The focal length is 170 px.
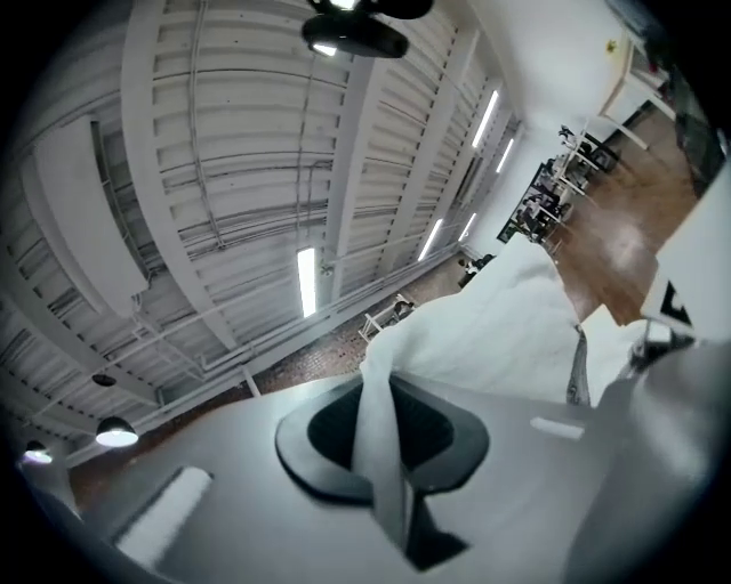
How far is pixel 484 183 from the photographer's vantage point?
14.271 feet

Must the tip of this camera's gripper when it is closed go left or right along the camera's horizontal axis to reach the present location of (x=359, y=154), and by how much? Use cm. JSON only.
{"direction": "left", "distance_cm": 13.7}

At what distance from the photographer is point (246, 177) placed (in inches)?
49.80

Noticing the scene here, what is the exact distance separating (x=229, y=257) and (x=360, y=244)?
2.191 meters

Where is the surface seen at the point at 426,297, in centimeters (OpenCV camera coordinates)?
(150.2, 24.4, 455.5)

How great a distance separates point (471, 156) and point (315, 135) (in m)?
3.590

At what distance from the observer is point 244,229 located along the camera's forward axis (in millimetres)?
1598

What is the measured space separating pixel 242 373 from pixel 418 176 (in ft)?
14.799

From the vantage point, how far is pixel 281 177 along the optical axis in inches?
59.53

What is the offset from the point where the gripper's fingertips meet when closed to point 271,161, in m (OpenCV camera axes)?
(-0.989, -1.302, 1.218)

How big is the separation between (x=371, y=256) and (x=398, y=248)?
23.84 inches

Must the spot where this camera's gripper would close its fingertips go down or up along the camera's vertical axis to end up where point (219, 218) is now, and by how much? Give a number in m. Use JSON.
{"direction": "up", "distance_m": 0.751}

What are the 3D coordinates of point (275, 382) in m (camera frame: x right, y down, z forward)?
(-1.565, 1.556, 2.414)

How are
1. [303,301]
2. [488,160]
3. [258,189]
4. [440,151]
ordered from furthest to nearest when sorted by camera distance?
[488,160] > [440,151] > [303,301] > [258,189]

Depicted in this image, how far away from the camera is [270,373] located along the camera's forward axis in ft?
8.147

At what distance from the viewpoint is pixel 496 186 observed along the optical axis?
4372 mm

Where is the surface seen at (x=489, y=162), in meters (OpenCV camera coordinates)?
(3.565, -3.809, 3.913)

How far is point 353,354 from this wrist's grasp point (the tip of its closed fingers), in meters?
3.266

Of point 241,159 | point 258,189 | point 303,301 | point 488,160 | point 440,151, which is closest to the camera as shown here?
point 241,159

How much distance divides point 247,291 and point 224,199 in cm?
128.3

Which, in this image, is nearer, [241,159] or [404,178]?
[241,159]

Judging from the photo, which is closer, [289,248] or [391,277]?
[289,248]

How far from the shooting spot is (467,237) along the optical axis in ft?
18.822

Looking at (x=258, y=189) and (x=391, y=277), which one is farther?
(x=391, y=277)

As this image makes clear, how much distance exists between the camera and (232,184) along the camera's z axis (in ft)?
3.982

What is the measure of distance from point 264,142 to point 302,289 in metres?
1.609

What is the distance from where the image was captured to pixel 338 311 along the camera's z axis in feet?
12.098
